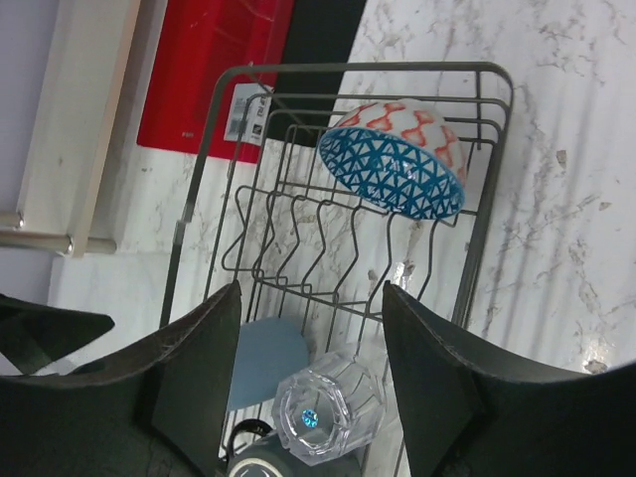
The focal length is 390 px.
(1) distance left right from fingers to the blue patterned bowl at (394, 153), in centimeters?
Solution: right by 7.1 cm
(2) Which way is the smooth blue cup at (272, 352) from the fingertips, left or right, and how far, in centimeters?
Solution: left by 3.7 cm
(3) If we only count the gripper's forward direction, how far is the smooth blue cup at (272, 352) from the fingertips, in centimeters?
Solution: 7.0 cm
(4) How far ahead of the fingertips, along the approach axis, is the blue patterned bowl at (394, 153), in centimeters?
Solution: 19.6 cm
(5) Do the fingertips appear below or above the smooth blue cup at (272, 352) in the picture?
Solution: above
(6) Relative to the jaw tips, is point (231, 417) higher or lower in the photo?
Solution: lower
